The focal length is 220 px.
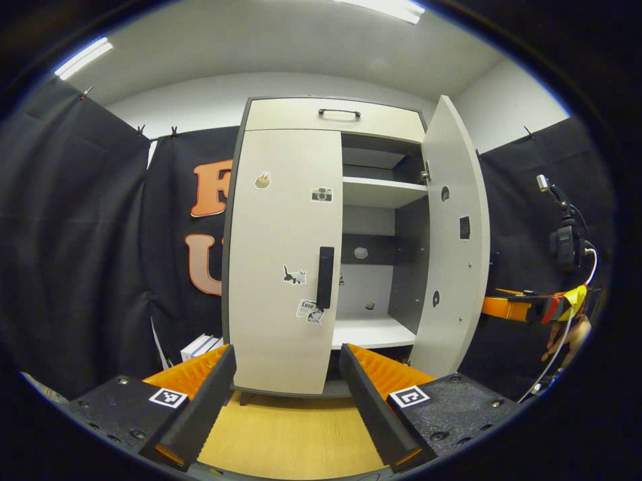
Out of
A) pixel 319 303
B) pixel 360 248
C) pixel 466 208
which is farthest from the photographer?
pixel 360 248

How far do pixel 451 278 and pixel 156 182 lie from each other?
132.1cm

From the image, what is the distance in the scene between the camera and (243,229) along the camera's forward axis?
46.6 cm

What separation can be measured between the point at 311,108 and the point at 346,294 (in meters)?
0.72

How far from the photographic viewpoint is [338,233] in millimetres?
480

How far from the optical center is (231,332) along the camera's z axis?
452mm

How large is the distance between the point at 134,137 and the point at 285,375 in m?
1.41

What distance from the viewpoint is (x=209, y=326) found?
874mm

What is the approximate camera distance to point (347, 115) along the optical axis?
1.663 feet

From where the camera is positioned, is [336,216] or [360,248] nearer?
[336,216]

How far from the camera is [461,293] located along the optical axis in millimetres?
346

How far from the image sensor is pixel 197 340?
52.8 centimetres

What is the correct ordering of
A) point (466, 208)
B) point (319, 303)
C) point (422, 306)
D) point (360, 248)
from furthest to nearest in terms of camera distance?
point (360, 248) → point (422, 306) → point (319, 303) → point (466, 208)

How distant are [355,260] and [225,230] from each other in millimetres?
488

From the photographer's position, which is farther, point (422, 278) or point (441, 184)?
point (422, 278)

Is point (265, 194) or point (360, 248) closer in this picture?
point (265, 194)

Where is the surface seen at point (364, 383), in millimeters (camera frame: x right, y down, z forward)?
(28, 88, 92)

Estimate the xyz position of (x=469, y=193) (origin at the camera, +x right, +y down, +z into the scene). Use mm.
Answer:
(290, -101, 331)

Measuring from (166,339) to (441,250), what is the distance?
131.3 cm

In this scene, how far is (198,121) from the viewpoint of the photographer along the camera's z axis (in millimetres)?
1012

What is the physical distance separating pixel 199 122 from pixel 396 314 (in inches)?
62.28

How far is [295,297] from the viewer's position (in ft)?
1.53

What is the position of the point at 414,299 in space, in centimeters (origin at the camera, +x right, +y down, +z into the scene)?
(29.2, 20.1, 59.2)
